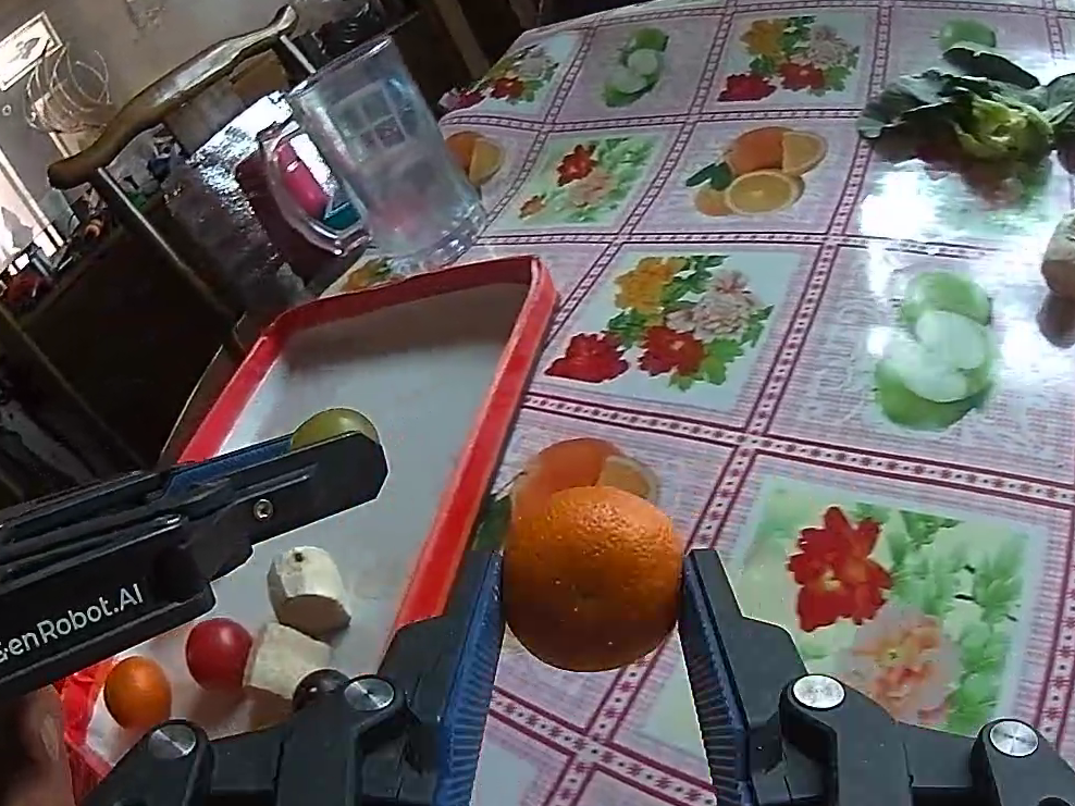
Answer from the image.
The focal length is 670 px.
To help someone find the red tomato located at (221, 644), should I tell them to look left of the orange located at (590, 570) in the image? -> yes
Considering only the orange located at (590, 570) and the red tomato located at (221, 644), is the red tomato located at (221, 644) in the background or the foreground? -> the background
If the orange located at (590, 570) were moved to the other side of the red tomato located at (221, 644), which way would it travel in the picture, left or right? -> left
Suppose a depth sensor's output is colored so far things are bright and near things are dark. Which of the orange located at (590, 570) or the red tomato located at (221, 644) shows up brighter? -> the red tomato
